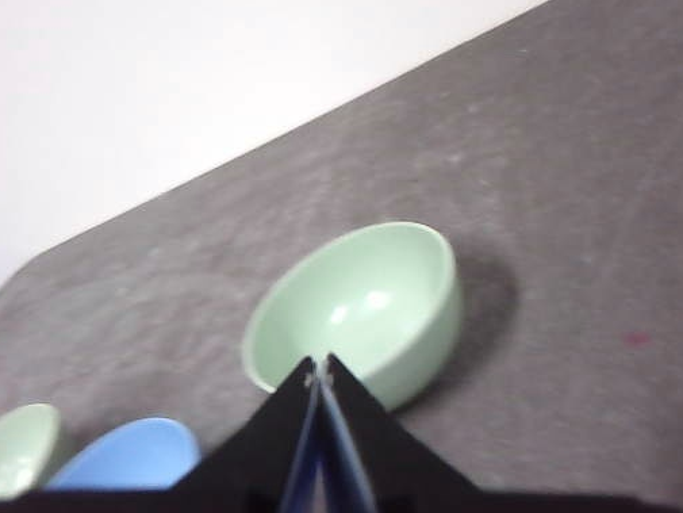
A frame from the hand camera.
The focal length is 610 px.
[request] More than 0.3 m between the camera and the blue bowl located at (127,455)? True or false?
[reply] true
[request] Distance of the pale green bowl located at (359,311) from the lens? (in m)
[reply] 0.412 m
[request] How far are the pale green bowl located at (359,311) and the blue bowl located at (127,455) from each other? (in m)
[reply] 0.171 m
[request] Depth-wise, which is further back, point (15,123) or point (344,398)?
[reply] point (15,123)
[request] Distance of point (672,386) from the lens? (in m)
[reply] 0.272 m
[request] Please determine whether point (353,305) is closer to the camera than point (152,84). True or false?
[reply] true
[request] Tell me the distance between point (618,225) and point (353,305). (in m)
[reply] 0.169 m
